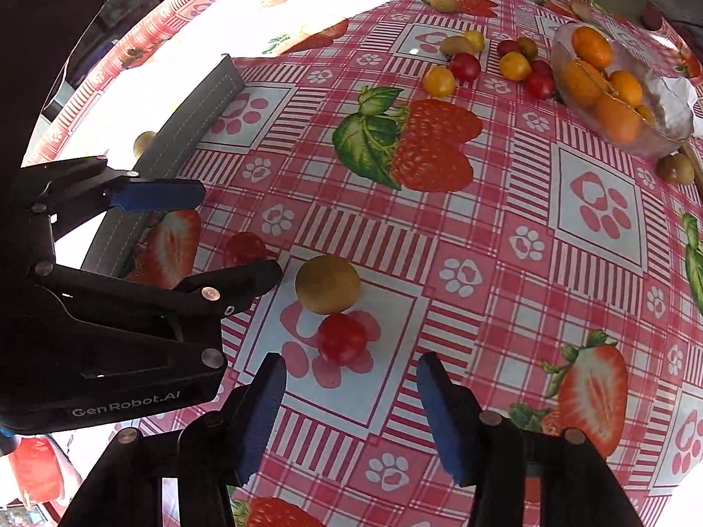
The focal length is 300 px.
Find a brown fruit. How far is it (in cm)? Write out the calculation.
Location: (326, 283)
Opposite edges: (299, 298), (355, 270)
Apparent size = √((355 − 299)² + (298 − 270)²) = 63 px
Real size ≈ 2.6 cm
Distance = focal length × real size / apparent size = 300 × 2.6 / 63 = 12.4 cm
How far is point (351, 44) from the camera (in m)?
0.193
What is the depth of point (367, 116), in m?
0.165
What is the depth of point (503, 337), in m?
0.120
